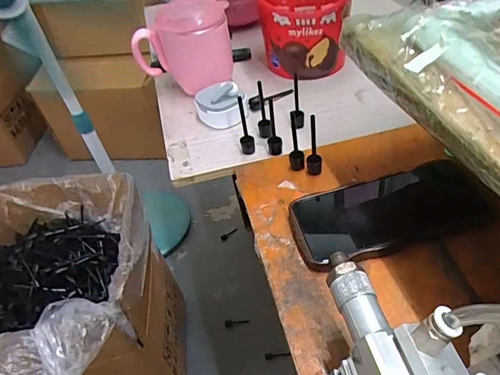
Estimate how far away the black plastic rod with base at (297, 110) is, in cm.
44.5
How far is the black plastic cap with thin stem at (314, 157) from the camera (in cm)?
38.3
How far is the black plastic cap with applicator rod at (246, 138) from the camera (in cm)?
41.7
